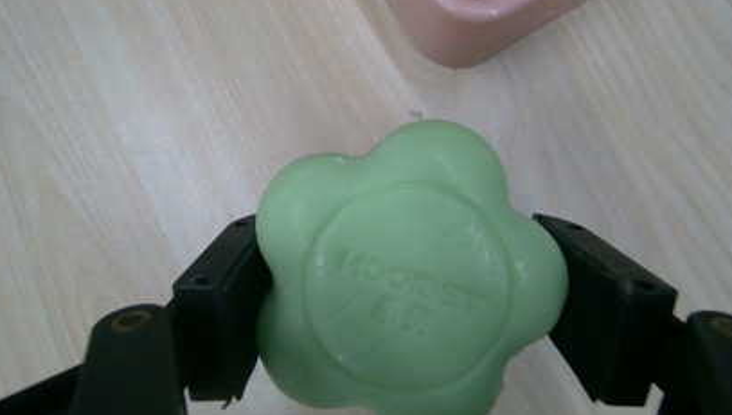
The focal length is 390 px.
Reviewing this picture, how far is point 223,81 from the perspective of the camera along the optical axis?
0.528 feet

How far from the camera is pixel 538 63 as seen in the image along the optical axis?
158mm

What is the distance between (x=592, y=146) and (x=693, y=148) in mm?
39

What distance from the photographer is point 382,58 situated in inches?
6.30

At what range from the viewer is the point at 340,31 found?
161mm

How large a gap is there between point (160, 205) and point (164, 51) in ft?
0.214

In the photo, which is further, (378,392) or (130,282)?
(130,282)

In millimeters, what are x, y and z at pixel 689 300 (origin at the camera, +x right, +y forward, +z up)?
(124, 150, -36)

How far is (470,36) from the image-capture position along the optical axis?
0.449 ft

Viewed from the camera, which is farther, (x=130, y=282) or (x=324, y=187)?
(x=130, y=282)

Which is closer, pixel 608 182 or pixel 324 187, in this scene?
pixel 324 187

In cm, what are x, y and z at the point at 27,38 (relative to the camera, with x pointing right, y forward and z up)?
(-14.4, 16.4, 7.2)

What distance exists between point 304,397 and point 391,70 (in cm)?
12.7

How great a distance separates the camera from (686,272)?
0.151 meters

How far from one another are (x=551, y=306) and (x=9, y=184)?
0.203m

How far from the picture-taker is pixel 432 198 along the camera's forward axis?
6.7cm

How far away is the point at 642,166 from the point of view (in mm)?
155

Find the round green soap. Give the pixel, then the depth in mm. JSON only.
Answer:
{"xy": [409, 277], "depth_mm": 68}
